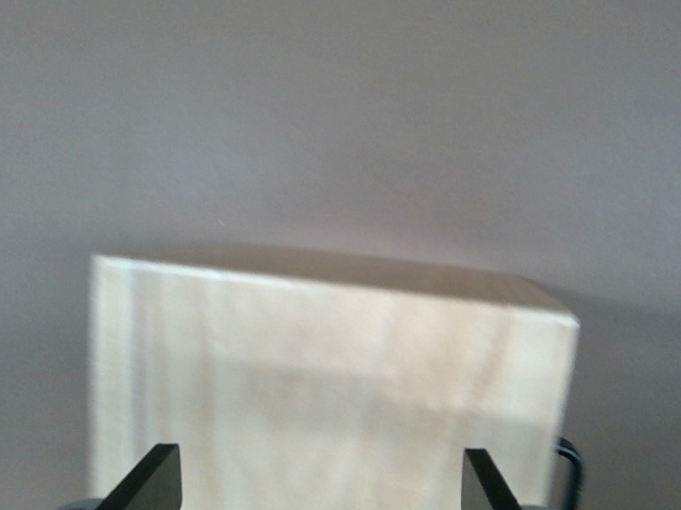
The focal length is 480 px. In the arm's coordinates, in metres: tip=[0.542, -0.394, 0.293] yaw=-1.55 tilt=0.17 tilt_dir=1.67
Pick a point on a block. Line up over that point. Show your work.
Block: at (321, 384)
Spot straight below the gripper: (360, 396)
Error right in the image ≈ -0.020 m
Error up in the image ≈ 0.005 m
Image right, in the arm's axes = (cos(yaw), sin(yaw)) = (cos(-1.55), sin(-1.55)) = (0.021, -1.000)
Image up, in the arm's axes = (-sin(yaw), cos(yaw)) = (1.000, 0.021)
Move = error right × image right + error up × image up = -0.020 × (0.021, -1.000) + 0.005 × (1.000, 0.021) = (0.005, 0.020) m
New position = tip + move = (0.542, -0.394) + (0.005, 0.020) = (0.547, -0.374) m
Distance to move = √(0.005² + 0.020²) = 0.021 m
Lined up to begin with (within 0.02 m)? 0.021 ≥ 0.02, so no
